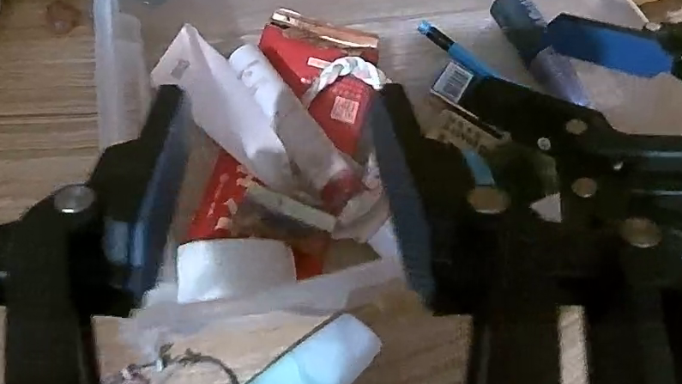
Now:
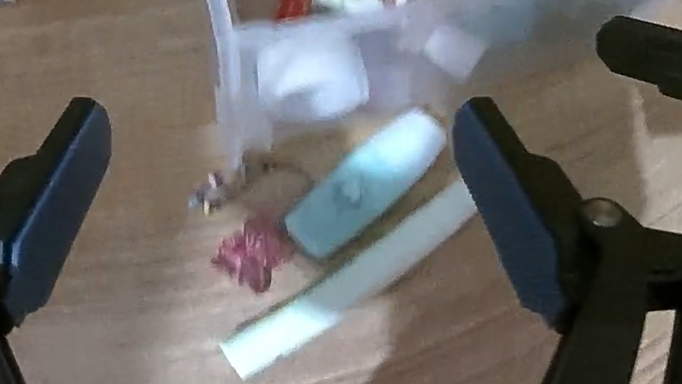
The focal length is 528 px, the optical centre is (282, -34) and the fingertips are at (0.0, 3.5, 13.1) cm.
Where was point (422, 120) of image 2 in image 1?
[355, 328]
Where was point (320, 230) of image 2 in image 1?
out of view
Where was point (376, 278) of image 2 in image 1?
out of view
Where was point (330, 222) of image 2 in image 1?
out of view
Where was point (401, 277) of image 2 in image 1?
out of view
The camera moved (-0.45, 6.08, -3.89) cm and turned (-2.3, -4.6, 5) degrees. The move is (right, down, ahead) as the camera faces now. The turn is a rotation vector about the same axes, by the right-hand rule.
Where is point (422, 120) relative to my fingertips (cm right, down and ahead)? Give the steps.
In image 1: (355, 328)
Lens distortion: too large to triangulate
Depth by eye ≈ 20.0 cm
Right of the camera ≈ 5.6 cm
Down from the camera ≈ 6.2 cm
Offset = (right, down, depth) - fingertips = (5.6, 6.2, 20.0) - (0.0, 3.5, 13.1) = (5.6, 2.7, 6.9) cm
Between the fingers? no
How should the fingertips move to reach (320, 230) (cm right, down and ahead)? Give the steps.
In image 1: out of view, so can't triangulate
Depth by eye ≈ 16.7 cm
Right of the camera ≈ 1.3 cm
Down from the camera ≈ 9.2 cm
Offset = (right, down, depth) - fingertips = (1.3, 9.2, 16.7) - (0.0, 3.5, 13.1) = (1.3, 5.7, 3.6) cm
Between the fingers? no
